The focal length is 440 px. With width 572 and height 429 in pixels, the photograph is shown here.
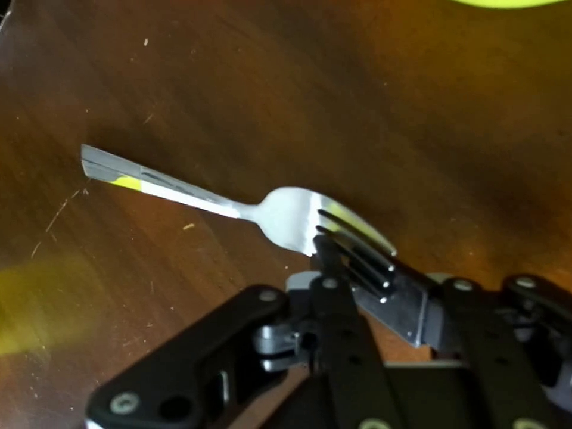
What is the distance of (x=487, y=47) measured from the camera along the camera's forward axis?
0.155 metres

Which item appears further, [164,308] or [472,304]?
[164,308]

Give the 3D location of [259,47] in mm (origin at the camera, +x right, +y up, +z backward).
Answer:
(-12, 75, -195)

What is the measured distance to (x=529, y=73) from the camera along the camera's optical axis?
0.150 metres

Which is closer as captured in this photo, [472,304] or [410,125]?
[472,304]

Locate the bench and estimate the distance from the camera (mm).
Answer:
(182,90), 214 mm

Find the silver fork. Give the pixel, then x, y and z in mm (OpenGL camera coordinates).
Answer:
(267, 214), at (-8, 0, -191)

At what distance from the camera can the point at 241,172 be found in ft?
0.656

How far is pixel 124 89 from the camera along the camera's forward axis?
23.2 centimetres

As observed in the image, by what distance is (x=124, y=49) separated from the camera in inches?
9.12

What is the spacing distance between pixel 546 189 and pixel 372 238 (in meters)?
0.059

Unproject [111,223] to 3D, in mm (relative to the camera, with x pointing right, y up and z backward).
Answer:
(-97, -5, -237)

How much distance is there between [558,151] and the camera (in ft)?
0.481

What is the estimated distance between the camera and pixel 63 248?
0.837 feet

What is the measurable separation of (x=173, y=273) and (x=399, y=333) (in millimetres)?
126

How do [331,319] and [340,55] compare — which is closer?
[331,319]

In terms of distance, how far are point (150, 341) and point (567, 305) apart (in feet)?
0.608

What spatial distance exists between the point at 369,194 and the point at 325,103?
0.139 feet

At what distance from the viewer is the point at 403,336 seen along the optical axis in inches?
5.10
